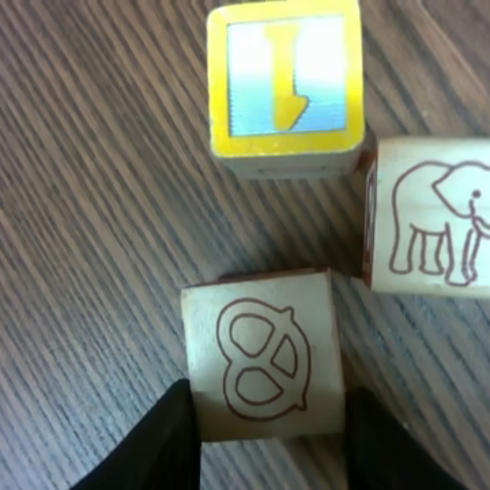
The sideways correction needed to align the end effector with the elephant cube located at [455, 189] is 1.2 inches to the right.
